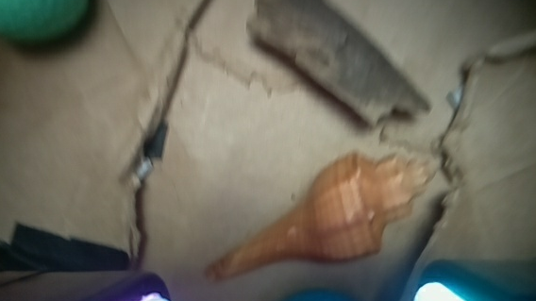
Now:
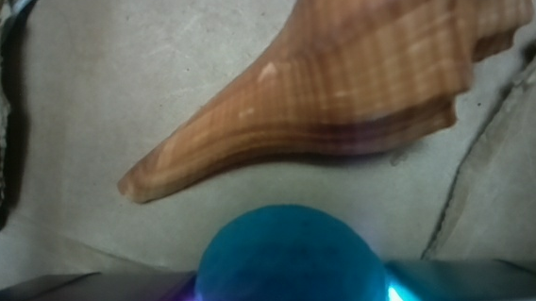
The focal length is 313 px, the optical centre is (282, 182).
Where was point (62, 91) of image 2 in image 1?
[170, 221]
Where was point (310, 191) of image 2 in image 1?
[309, 274]
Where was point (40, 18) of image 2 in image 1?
[154, 180]
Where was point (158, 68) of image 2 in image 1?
[227, 211]
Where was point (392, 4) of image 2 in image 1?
[346, 226]
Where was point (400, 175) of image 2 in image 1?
[355, 265]
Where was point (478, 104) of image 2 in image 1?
[396, 229]
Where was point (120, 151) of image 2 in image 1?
[205, 254]
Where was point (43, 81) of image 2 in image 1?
[158, 215]
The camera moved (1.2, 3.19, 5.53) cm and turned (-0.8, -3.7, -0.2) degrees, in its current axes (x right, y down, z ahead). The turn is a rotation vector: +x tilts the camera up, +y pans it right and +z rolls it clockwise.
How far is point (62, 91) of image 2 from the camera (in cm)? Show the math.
Same point in image 1: (170, 221)
Lens distortion: too large to triangulate
Estimated depth: about 6.2 cm
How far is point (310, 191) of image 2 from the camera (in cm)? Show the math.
Same point in image 1: (309, 274)
Lens distortion: small
Without the rotation = (309, 274) rotated by (0.8, 3.7, 0.2) degrees = (329, 270)
Shift in y = 270 - 191 = 79 px
Pixels from centre = 270 - 182 = 88 px
Depth = (focal length * move down - pixels from centre * move ahead) / shift = (313 * 3.19 - 88 * 5.53) / 79 = (998.47 - 486.64) / 79 = 511.83 / 79 = 6.5 cm
